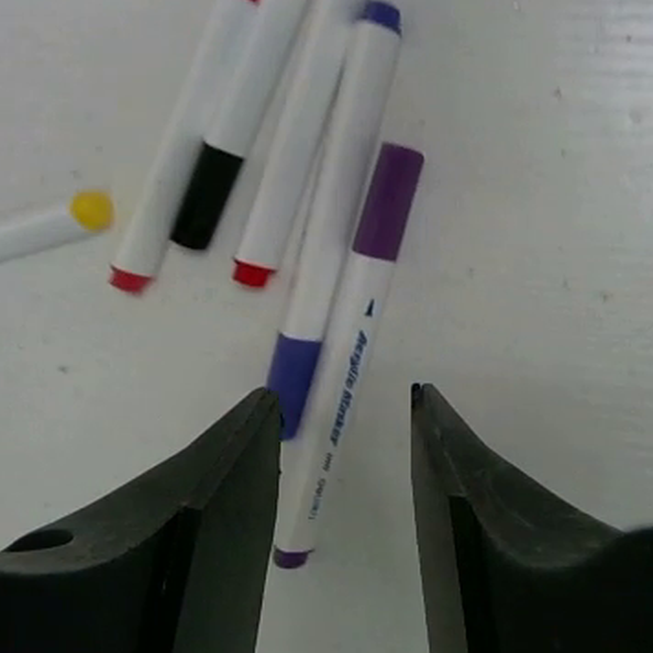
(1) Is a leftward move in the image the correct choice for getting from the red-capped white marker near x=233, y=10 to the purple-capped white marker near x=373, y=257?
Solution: No.
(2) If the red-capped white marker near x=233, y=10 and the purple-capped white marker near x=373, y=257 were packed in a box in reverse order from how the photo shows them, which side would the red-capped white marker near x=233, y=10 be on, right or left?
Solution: Right.
